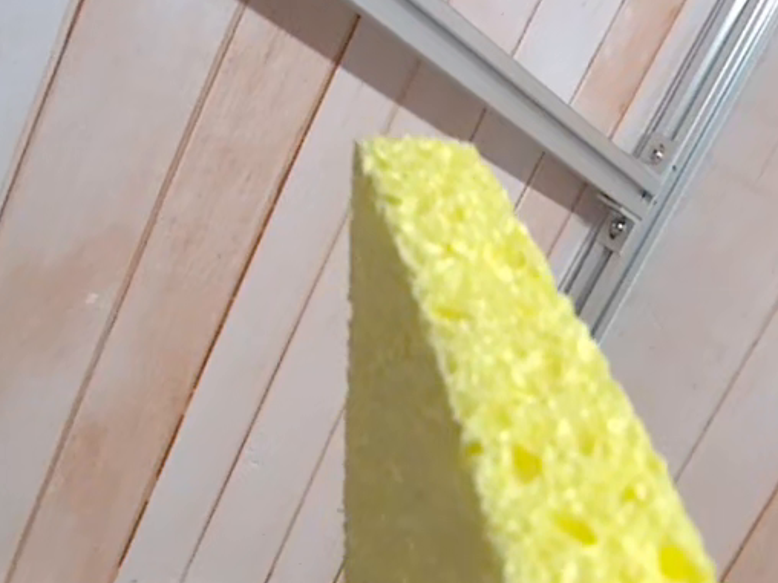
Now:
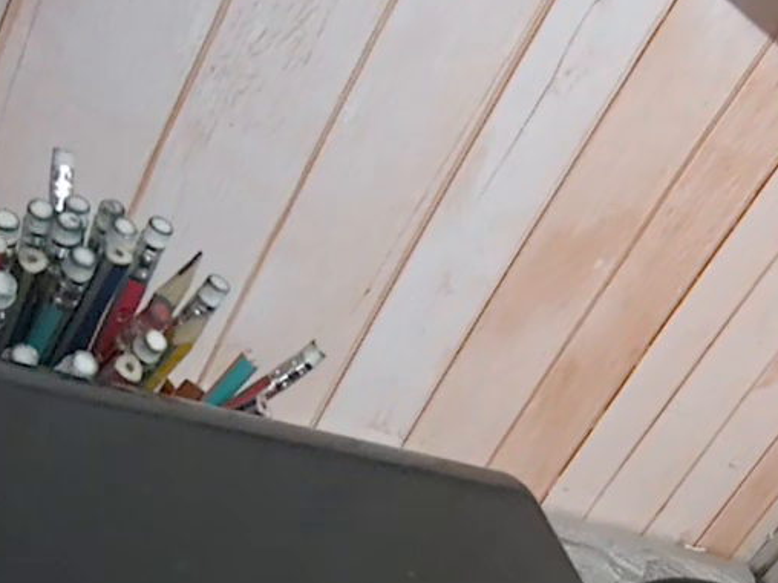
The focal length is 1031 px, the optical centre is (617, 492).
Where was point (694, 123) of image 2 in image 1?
[171, 110]
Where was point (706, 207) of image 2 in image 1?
[218, 212]
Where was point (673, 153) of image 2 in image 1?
[152, 150]
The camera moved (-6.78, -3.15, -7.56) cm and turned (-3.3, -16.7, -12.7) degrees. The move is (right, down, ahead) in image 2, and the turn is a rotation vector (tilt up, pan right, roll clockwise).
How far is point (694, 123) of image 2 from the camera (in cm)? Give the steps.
In image 1: (171, 110)
Lens distortion: small, but non-square pixels can throw off triangulation
Estimated depth ≈ 61.9 cm
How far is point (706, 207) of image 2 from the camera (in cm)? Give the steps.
In image 1: (218, 212)
Lens distortion: small, but non-square pixels can throw off triangulation
Estimated depth ≈ 66.5 cm
